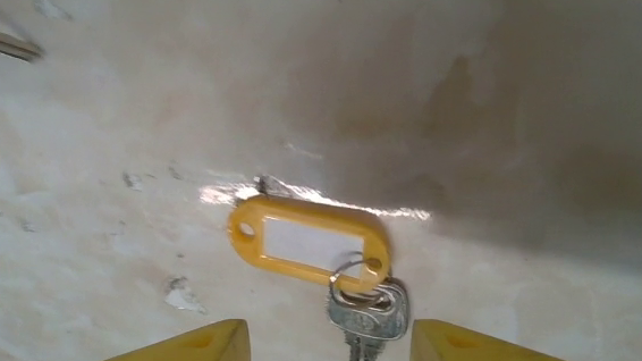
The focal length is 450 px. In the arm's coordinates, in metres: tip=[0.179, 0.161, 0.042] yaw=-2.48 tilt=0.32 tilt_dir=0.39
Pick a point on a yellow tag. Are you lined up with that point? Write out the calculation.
Yellow tag: pixel (305, 241)
Spot straight below the gripper: (365, 260)
Offset right in the image ~ -0.018 m
Offset up in the image ~ 0.003 m
Image right, in the arm's axes = (cos(yaw), sin(yaw)) = (cos(-2.48), sin(-2.48)) = (-0.789, -0.614)
Image up, in the arm's axes = (-sin(yaw), cos(yaw)) = (0.614, -0.789)
Move = offset right * image right + offset up * image up = -0.018 * (-0.789, -0.614) + 0.003 * (0.614, -0.789) = (0.016, 0.009) m
New position = tip + move = (0.179, 0.161) + (0.016, 0.009) = (0.195, 0.170) m
Length of the move = sqrt(0.016**2 + 0.009**2) = 0.018 m
Lined up (within 0.02 m)? 0.018 < 0.02, so yes
